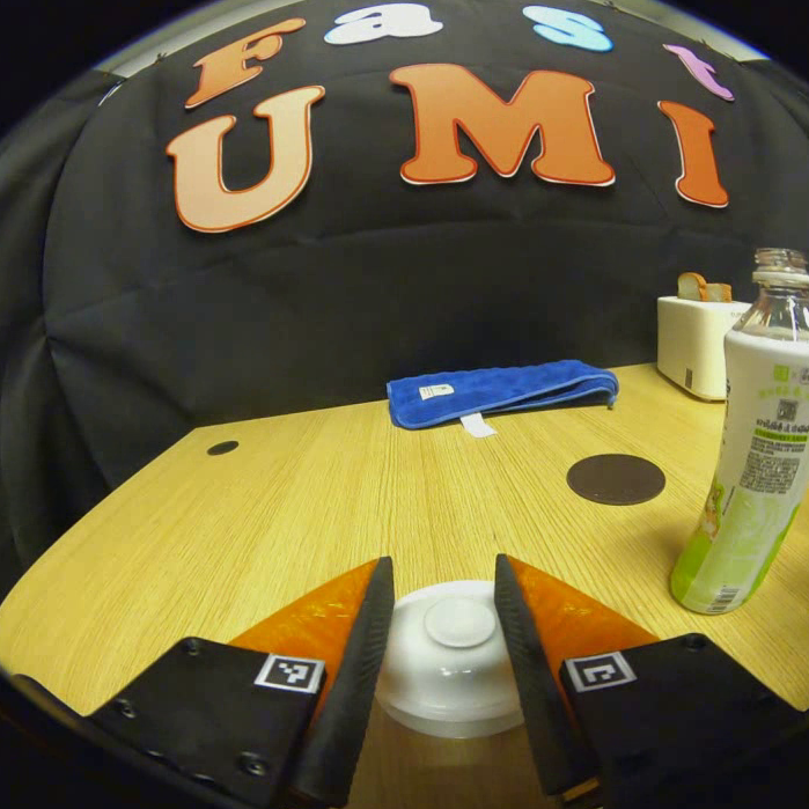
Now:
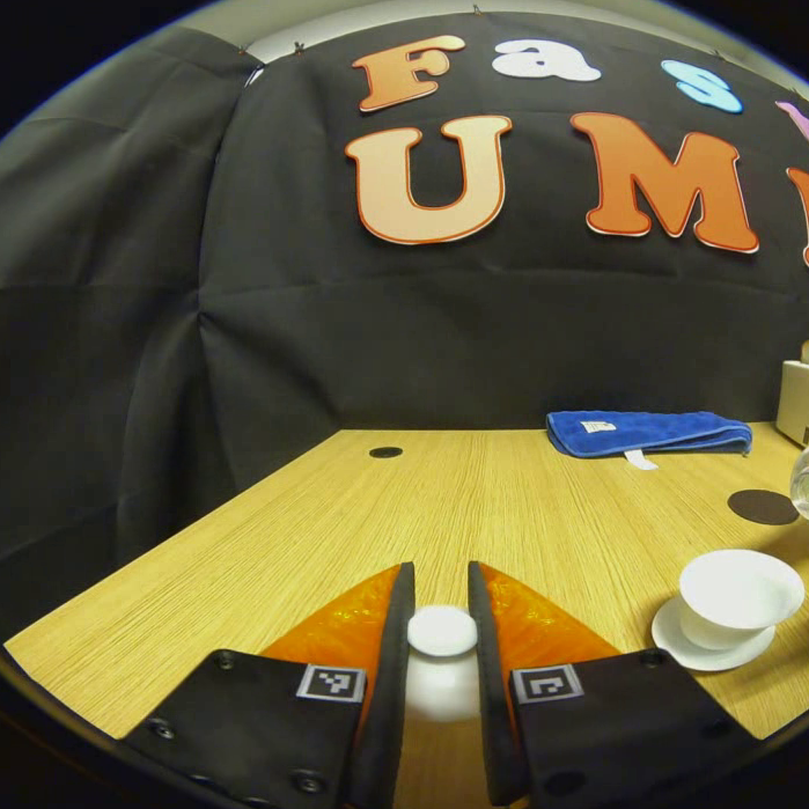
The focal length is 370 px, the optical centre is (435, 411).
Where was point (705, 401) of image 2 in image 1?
[574, 348]
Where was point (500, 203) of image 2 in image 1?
[307, 171]
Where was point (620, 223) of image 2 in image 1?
[440, 171]
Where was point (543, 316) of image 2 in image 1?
[362, 283]
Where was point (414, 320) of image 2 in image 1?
[234, 307]
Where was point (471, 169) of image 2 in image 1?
[279, 144]
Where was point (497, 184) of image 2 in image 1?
[304, 154]
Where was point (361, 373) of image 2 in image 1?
[195, 370]
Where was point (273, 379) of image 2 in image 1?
[121, 389]
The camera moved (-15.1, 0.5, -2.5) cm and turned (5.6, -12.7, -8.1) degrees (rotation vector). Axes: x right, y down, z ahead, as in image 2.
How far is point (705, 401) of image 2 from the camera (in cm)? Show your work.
Same point in image 1: (574, 348)
Lens distortion: too large to triangulate
Depth by eye ≈ 57.3 cm
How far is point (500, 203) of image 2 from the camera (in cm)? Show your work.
Same point in image 1: (307, 171)
Lens distortion: too large to triangulate
Depth by eye ≈ 55.2 cm
